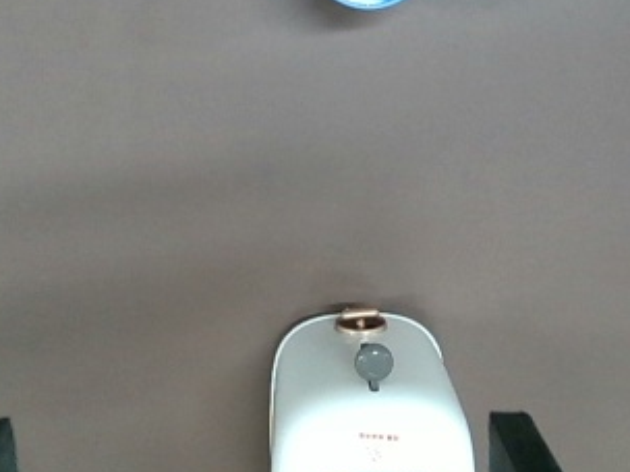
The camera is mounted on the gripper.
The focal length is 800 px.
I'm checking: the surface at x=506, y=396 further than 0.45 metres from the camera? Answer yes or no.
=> Yes
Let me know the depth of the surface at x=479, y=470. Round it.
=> 0.67 metres
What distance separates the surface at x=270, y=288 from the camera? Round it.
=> 0.66 metres
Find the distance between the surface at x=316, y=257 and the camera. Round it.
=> 0.65 metres
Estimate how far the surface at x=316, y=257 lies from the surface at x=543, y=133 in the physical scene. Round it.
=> 0.21 metres
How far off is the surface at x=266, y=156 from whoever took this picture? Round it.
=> 0.63 metres
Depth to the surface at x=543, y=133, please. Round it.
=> 0.63 metres
